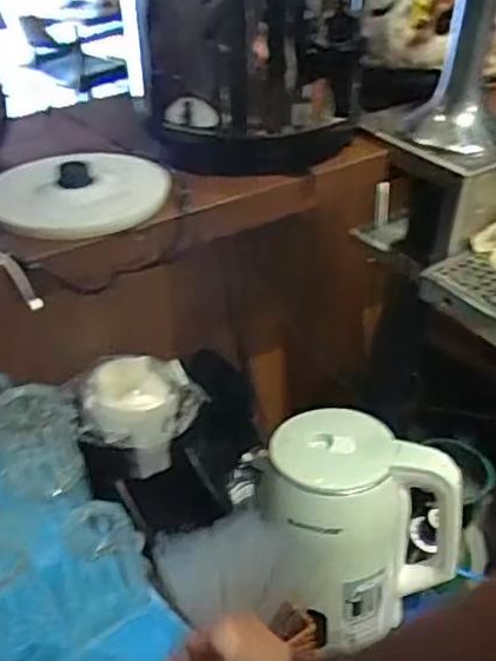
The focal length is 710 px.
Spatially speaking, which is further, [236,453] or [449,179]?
[236,453]

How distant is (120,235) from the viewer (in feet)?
2.088

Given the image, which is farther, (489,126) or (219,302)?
(219,302)

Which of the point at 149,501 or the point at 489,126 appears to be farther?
the point at 149,501

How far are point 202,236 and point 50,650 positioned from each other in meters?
0.412

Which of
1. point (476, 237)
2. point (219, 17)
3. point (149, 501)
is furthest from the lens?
point (219, 17)

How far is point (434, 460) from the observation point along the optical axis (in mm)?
715

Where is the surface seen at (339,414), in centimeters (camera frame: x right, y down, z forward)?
(10.1, 9.3, 77.9)

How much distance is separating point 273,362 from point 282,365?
0.021 metres

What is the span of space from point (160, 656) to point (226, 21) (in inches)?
42.57

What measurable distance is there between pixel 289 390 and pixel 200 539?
410 millimetres

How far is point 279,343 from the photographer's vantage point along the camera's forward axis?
103.1cm

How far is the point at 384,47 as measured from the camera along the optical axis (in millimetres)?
975

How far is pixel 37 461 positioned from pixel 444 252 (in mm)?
469

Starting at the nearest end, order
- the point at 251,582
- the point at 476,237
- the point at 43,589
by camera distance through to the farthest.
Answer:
the point at 43,589 → the point at 251,582 → the point at 476,237

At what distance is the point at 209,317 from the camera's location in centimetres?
97.0

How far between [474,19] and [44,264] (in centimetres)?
49.7

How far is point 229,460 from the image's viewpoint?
0.950 metres

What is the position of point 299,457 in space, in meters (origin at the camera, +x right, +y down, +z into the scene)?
(0.053, 0.131, 0.724)

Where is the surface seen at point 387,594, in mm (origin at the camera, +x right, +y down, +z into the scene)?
(160, 303, 787)

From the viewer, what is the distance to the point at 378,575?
0.748 meters

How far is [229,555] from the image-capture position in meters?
0.697

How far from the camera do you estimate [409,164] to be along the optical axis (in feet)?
2.525
